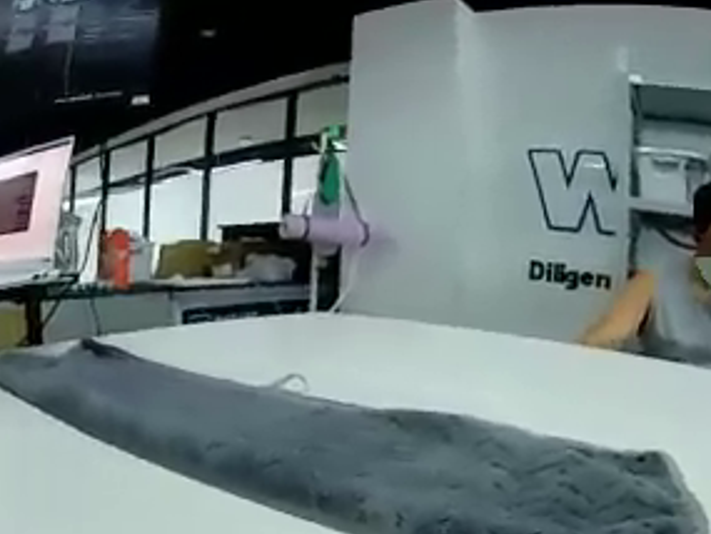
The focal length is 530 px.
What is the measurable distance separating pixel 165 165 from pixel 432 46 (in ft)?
11.729

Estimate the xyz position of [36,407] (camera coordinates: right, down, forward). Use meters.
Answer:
(-0.357, 0.136, 0.491)

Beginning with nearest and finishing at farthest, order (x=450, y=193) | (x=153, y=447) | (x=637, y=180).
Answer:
(x=153, y=447) < (x=637, y=180) < (x=450, y=193)

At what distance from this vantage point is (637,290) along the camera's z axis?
1442mm

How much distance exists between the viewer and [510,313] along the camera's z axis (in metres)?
3.081

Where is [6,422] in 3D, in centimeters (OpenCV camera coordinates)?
(-36.0, 13.6, 43.4)

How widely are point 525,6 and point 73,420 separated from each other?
3.526 meters

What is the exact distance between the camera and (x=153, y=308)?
2.408m

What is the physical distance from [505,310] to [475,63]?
160.1 cm

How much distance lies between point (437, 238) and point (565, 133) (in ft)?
3.381

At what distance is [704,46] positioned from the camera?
8.045 feet

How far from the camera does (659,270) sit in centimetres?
143.5

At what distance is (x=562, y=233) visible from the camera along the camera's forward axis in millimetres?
2938

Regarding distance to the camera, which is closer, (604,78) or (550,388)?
(550,388)

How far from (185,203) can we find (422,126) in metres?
3.147

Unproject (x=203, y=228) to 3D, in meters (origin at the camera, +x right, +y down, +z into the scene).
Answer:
(-1.554, -0.444, 5.284)

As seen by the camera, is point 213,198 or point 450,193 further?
point 213,198

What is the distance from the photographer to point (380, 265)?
3328 mm

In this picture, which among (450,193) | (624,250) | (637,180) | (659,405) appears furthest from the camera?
(450,193)

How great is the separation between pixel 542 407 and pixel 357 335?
0.543 meters

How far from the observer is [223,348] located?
0.871 meters

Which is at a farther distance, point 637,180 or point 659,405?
point 637,180

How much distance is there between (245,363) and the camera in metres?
0.748
